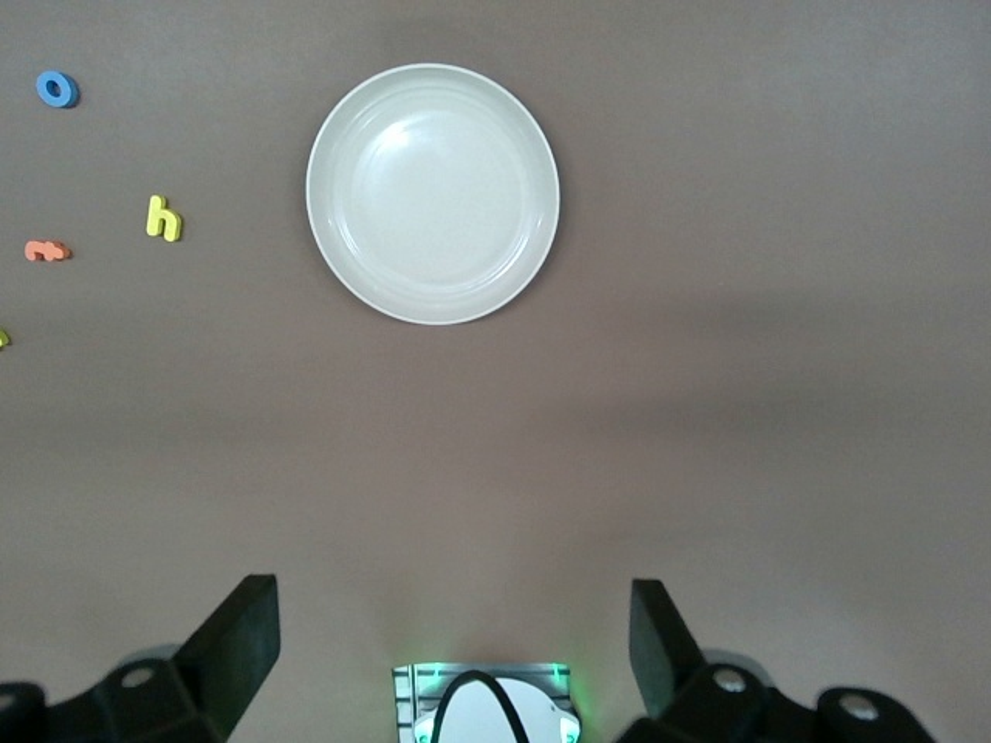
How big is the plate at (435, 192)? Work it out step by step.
Real span ~ 19.9 cm
Edge pixels: (432, 64), (432, 324)
Span in pixels = 324 - 64 = 260 px
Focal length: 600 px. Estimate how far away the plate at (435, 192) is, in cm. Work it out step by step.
Distance = focal length * real span / span in pixels = 600 * 19.9 / 260 = 45.9 cm
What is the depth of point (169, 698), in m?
0.102
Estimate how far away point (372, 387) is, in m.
0.549
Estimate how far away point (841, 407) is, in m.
0.561
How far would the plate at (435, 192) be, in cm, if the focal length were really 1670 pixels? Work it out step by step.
Distance = focal length * real span / span in pixels = 1670 * 19.9 / 260 = 127.8 cm
